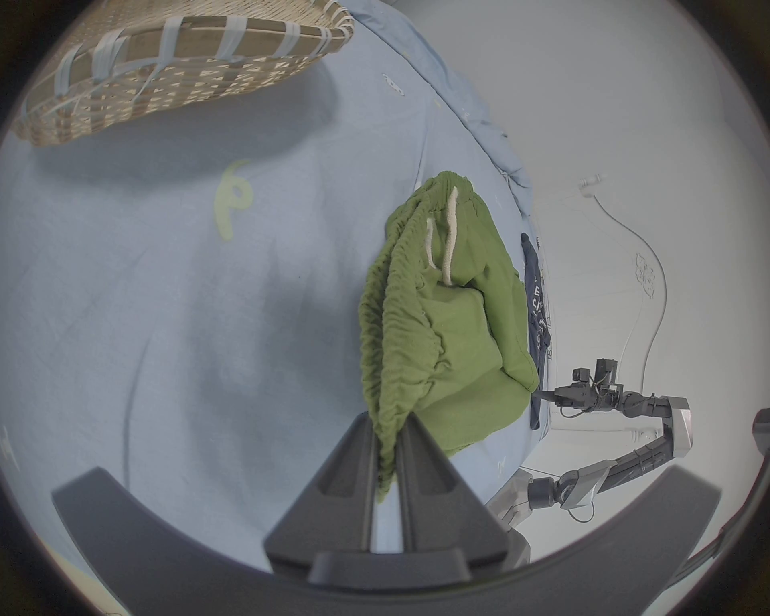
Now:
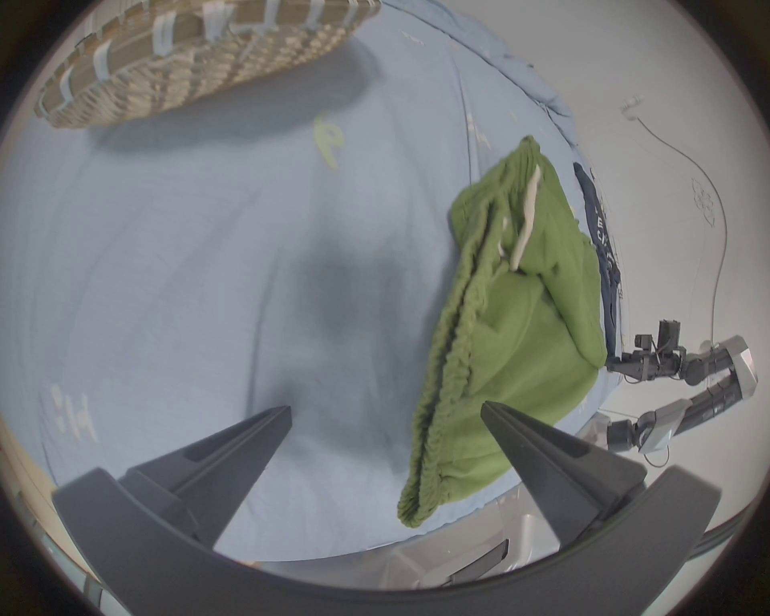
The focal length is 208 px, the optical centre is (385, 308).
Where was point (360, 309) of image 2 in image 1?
[227, 416]
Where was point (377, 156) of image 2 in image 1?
[286, 226]
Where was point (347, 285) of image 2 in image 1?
[214, 390]
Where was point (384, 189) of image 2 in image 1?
[281, 271]
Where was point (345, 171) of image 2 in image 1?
[238, 245]
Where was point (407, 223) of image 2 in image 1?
[300, 316]
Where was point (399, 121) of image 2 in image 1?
[331, 182]
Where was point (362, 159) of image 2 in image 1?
[265, 229]
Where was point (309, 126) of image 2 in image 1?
[216, 177]
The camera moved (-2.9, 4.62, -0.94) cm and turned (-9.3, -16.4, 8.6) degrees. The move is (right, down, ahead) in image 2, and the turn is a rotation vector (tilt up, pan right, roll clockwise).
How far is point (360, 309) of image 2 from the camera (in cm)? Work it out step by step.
In image 1: (227, 416)
Lens distortion: too large to triangulate
Depth: about 11.3 cm
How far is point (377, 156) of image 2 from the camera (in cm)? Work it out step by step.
In image 1: (286, 226)
Lens distortion: too large to triangulate
Depth: about 12.6 cm
